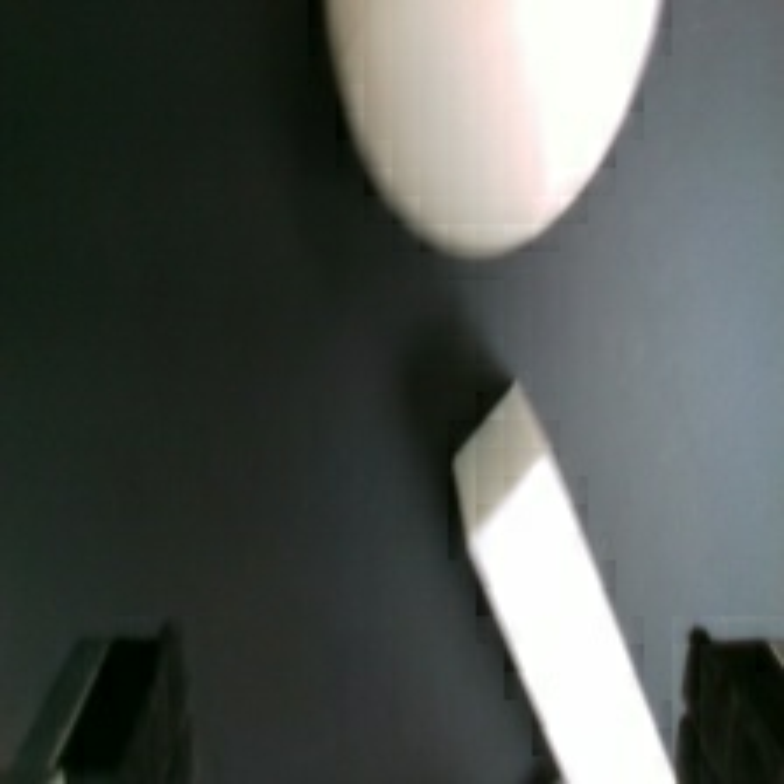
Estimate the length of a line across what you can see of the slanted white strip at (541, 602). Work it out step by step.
Real span ≈ 2.3 cm
Edges: (497, 620), (598, 581)
Apparent span = √((598 - 497)² + (620 - 581)²) = 108 px
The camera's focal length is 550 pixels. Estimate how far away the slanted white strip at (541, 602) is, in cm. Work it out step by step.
Distance from the camera = focal length × real span / apparent span = 550 × 2.3 / 108 = 11.7 cm
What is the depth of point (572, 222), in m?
0.143
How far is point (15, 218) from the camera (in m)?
0.139
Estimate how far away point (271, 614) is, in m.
0.157
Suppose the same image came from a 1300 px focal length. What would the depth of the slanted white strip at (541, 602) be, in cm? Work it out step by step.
Distance from the camera = focal length × real span / apparent span = 1300 × 2.3 / 108 = 27.7 cm
